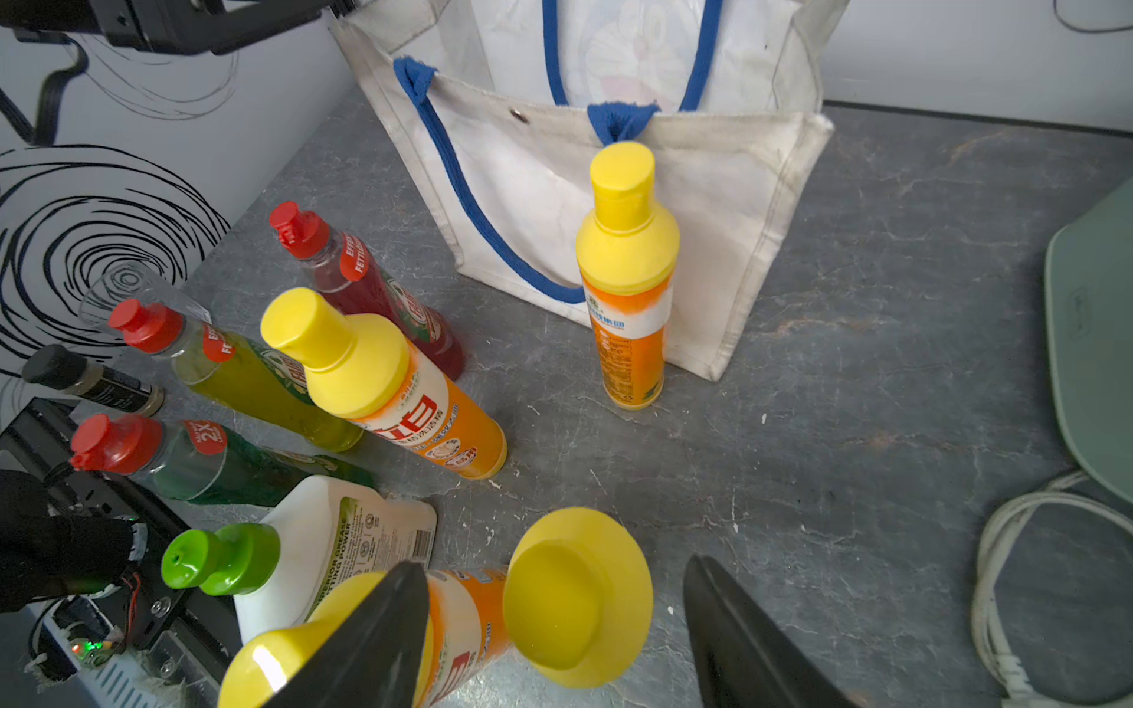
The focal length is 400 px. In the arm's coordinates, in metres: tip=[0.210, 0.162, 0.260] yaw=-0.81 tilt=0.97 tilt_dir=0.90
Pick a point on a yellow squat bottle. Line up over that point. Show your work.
Yellow squat bottle: at (627, 244)
Going straight down, the gripper lands at: (621, 580)
Gap right in the image ≈ 0.024 m
Gap up in the image ≈ 0.130 m
Image right, in the arm's axes = (cos(yaw), sin(yaw)) = (cos(-0.81), sin(-0.81)) = (0.689, -0.724)
Image up, in the arm's axes = (-sin(yaw), cos(yaw)) = (0.724, 0.689)
Move = gap right · image right + gap up · image up = 0.024 · (0.689, -0.724) + 0.130 · (0.724, 0.689) = (0.111, 0.072) m
New position = tip + move = (0.210, 0.162) + (0.111, 0.072) = (0.321, 0.234) m
Distance to move = √(0.111² + 0.072²) = 0.132 m
Already lined up (within 0.02 m)? 0.132 ≥ 0.02, so no
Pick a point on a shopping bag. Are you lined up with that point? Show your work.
Shopping bag: at (490, 116)
Going straight down, the gripper lands at: (621, 580)
Gap right in the image ≈ -0.053 m
Gap up in the image ≈ 0.241 m
Image right, in the arm's axes = (cos(yaw), sin(yaw)) = (cos(-0.81), sin(-0.81)) = (0.689, -0.724)
Image up, in the arm's axes = (-sin(yaw), cos(yaw)) = (0.724, 0.689)
Move = gap right · image right + gap up · image up = -0.053 · (0.689, -0.724) + 0.241 · (0.724, 0.689) = (0.138, 0.204) m
New position = tip + move = (0.210, 0.162) + (0.138, 0.204) = (0.348, 0.366) m
Distance to move = √(0.138² + 0.204²) = 0.246 m
Lined up (within 0.02 m)? 0.246 ≥ 0.02, so no
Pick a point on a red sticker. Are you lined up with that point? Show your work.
Red sticker: at (206, 433)
Going straight down, the gripper lands at: (621, 580)
Gap right in the image ≈ -0.249 m
Gap up in the image ≈ 0.074 m
Image right, in the arm's axes = (cos(yaw), sin(yaw)) = (cos(-0.81), sin(-0.81)) = (0.689, -0.724)
Image up, in the arm's axes = (-sin(yaw), cos(yaw)) = (0.724, 0.689)
Move = gap right · image right + gap up · image up = -0.249 · (0.689, -0.724) + 0.074 · (0.724, 0.689) = (-0.118, 0.231) m
New position = tip + move = (0.210, 0.162) + (-0.118, 0.231) = (0.092, 0.393) m
Distance to move = √((-0.118)² + 0.231²) = 0.259 m
Lined up (within 0.02 m)? 0.259 ≥ 0.02, so no
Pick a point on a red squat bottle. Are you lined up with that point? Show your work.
Red squat bottle: at (348, 276)
Going straight down, the gripper lands at: (621, 580)
Gap right in the image ≈ -0.173 m
Gap up in the image ≈ 0.178 m
Image right, in the arm's axes = (cos(yaw), sin(yaw)) = (cos(-0.81), sin(-0.81)) = (0.689, -0.724)
Image up, in the arm's axes = (-sin(yaw), cos(yaw)) = (0.724, 0.689)
Move = gap right · image right + gap up · image up = -0.173 · (0.689, -0.724) + 0.178 · (0.724, 0.689) = (0.010, 0.248) m
New position = tip + move = (0.210, 0.162) + (0.010, 0.248) = (0.220, 0.410) m
Distance to move = √(0.010² + 0.248²) = 0.248 m
Lined up (within 0.02 m)? 0.248 ≥ 0.02, so no
